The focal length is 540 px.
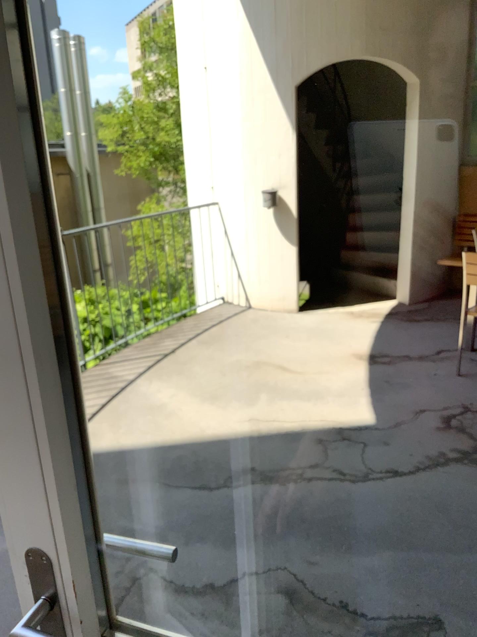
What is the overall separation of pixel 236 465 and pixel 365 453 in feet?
2.17

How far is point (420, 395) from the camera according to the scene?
1103 mm

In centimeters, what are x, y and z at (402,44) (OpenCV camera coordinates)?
(46, -74, 148)

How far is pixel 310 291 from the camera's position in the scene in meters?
2.30

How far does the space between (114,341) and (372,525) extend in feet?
2.69

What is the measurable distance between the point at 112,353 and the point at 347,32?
1.74 metres

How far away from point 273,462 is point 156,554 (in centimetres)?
64

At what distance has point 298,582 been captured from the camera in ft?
6.14

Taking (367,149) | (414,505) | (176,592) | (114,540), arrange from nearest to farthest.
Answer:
(367,149), (414,505), (114,540), (176,592)

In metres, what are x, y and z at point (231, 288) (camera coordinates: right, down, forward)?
(-0.01, -0.05, 1.13)

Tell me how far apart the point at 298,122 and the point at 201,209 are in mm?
1332

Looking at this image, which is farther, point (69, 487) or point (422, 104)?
point (422, 104)

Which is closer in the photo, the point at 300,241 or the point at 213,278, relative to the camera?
the point at 213,278

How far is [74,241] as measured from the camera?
1396mm

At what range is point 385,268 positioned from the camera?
1122 millimetres

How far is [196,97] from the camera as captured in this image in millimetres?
980

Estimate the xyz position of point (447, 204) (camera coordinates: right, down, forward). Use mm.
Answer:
(359, -184, 916)

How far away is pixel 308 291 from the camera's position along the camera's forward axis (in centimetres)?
230

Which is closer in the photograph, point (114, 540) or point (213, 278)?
point (213, 278)

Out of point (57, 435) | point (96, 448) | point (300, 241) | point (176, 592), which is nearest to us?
point (57, 435)

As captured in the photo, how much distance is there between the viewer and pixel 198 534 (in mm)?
2107

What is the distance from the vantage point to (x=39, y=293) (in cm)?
58

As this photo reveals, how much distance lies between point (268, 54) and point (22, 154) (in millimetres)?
1652
